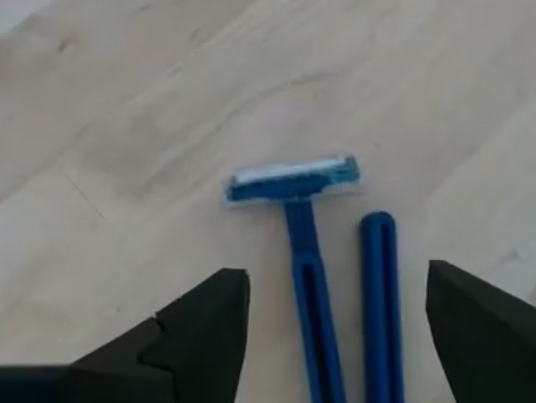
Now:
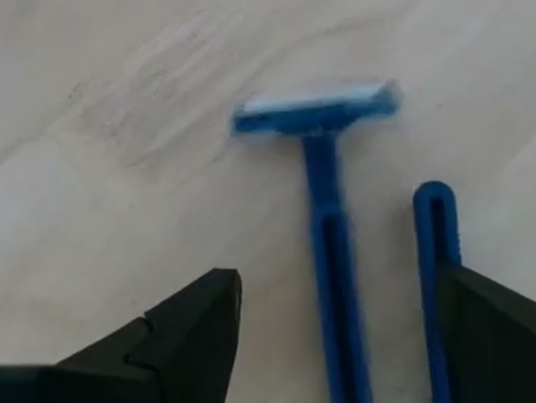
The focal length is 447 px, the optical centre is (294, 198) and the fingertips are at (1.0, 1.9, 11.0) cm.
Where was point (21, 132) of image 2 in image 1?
[34, 165]
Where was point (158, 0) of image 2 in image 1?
[150, 59]
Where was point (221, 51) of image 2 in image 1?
[202, 99]
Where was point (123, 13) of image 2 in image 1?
[121, 69]
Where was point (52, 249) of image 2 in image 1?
[56, 262]
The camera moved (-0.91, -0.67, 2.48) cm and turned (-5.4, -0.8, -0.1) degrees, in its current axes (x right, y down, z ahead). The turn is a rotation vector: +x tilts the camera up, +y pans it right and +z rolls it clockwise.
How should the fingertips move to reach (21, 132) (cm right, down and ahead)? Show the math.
Match in image 1: (34, 165)
Lens distortion: small
Without the rotation = (34, 165) rotated by (5.4, 0.8, 0.1) degrees = (39, 122)
Shift in x = 39 − 21 = 18 px
Pixels from centre = 39 − 294 = -255 px
Depth = (focal length × move right − pixels from centre × move ahead) / shift = (447 × (-0.91) − (-255) × 2.48) / 18 = (-406.77 − (-632.4)) / 18 = 225.63 / 18 = 12.5 cm
Right of the camera = (x − centre x) × depth / focal length = (21 − 294) × 12.5 / 447 = -7.6 cm
Down from the camera = (y − centre y) × depth / focal length = (132 − 198) × 12.5 / 447 = -1.8 cm
Offset = (right, down, depth) − fingertips = (-7.6, -1.8, 12.5) − (1.0, 1.9, 11.0) = (-8.6, -3.7, 1.5) cm
Is that point where the fingertips would close? no
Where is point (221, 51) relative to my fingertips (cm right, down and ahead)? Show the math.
Match in image 1: (202, 99)
Lens distortion: small
Without the rotation = (202, 99) rotated by (5.4, 0.8, 0.1) degrees = (206, 54)
Shift in x = 206 − 221 = -15 px
Pixels from centre = 206 − 294 = -88 px
Depth = (focal length × move right − pixels from centre × move ahead) / shift = (447 × (-0.91) − (-88) × 2.48) / (-15) = (-406.77 − (-218.24)) / (-15) = -188.53 / (-15) = 12.6 cm
Right of the camera = (x − centre x) × depth / focal length = (221 − 294) × 12.6 / 447 = -2.1 cm
Down from the camera = (y − centre y) × depth / focal length = (51 − 198) × 12.6 / 447 = -4.1 cm
Offset = (right, down, depth) − fingertips = (-2.1, -4.1, 12.6) − (1.0, 1.9, 11.0) = (-3.1, -6.0, 1.6) cm
Is that point where the fingertips would close? no
